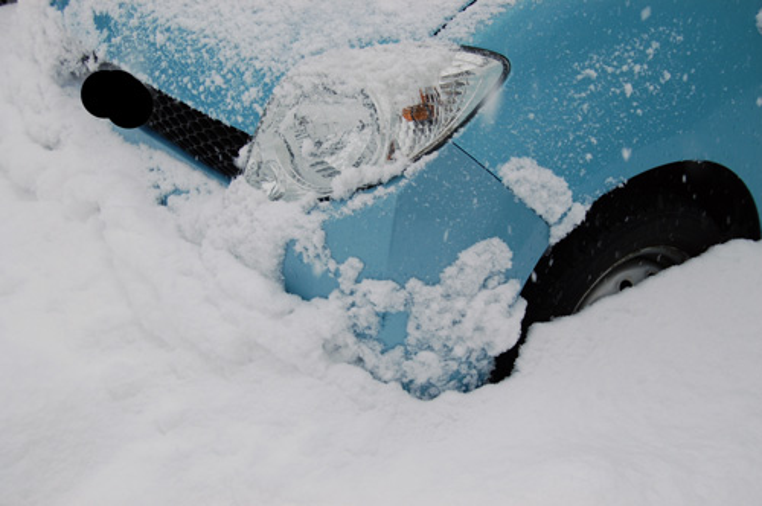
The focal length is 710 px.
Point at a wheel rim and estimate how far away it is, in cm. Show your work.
Location: (631, 272)
Endpoints: (575, 307), (677, 249)
Size in pixels = √((677 − 575)² + (307 − 249)²) = 117 px
Actual size ≈ 25.3 cm
Depth = focal length × actual size / size in pixels = 710 × 25.3 / 117 = 153.5 cm
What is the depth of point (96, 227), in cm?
146.6
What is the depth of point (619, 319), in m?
1.424
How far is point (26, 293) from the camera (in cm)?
135.4
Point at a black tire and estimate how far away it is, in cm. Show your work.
Location: (611, 253)
Endpoints: (493, 372), (697, 204)
Size in pixels = √((697 − 493)² + (372 − 204)²) = 264 px
Actual size ≈ 52.0 cm
Depth = focal length × actual size / size in pixels = 710 × 52.0 / 264 = 139.8 cm
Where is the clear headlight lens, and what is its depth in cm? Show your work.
Location: (366, 113)
Endpoints: (247, 162), (503, 58)
Size in pixels = √((503 − 247)² + (162 − 58)²) = 276 px
Actual size ≈ 46.4 cm
Depth = focal length × actual size / size in pixels = 710 × 46.4 / 276 = 119.4 cm
